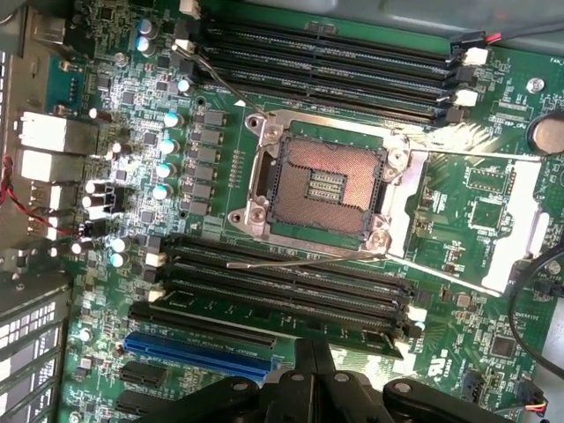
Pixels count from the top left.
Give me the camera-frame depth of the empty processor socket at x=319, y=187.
Looks like 20.0 cm.

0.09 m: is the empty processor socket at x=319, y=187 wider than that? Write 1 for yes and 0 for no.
0

